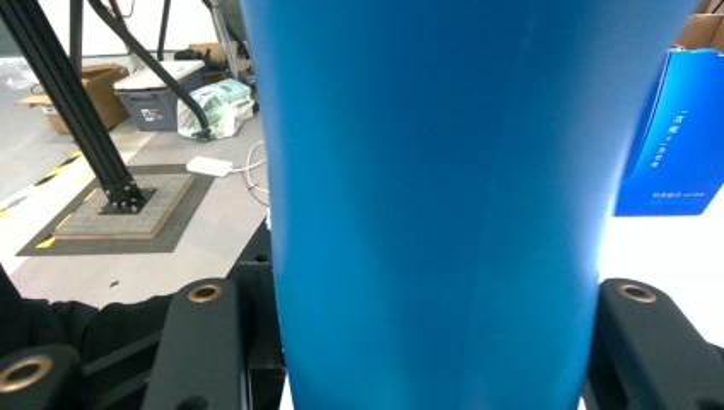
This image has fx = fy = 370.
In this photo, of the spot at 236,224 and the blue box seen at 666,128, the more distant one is the spot at 236,224.
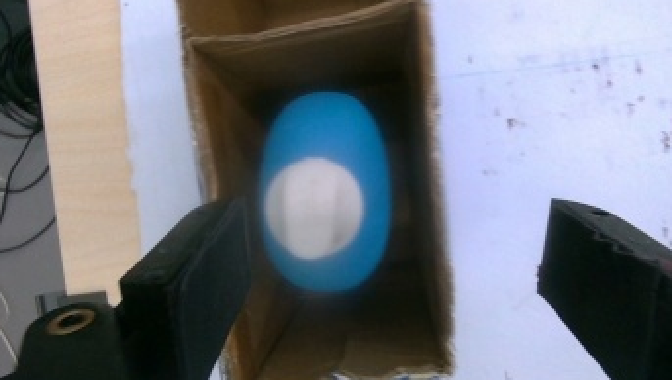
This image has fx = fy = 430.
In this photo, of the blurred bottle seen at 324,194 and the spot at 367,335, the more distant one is the spot at 367,335.
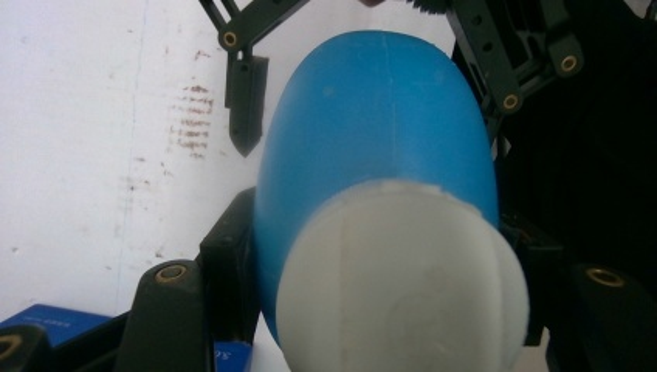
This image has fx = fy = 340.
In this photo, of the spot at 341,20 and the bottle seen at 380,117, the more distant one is the spot at 341,20.
